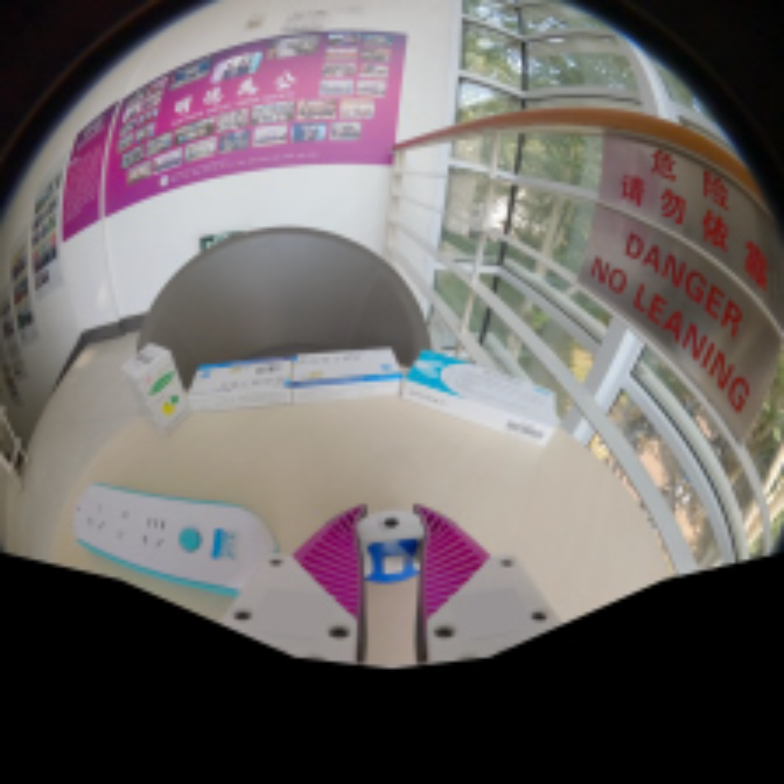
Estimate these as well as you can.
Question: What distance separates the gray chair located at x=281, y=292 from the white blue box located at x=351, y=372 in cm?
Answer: 65.9 centimetres

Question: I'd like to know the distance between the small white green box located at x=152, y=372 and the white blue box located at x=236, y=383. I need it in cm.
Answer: 9.2 centimetres

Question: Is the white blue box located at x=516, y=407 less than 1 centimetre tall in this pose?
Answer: Nope

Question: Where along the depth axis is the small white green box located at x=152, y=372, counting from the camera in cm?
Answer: 20.7 centimetres

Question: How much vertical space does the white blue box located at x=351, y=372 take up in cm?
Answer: 1.9 centimetres

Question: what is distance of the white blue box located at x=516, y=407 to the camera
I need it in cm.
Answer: 27.8 centimetres

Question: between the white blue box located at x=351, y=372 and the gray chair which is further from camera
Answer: The gray chair

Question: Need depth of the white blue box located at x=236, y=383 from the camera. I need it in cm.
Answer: 28.1 centimetres

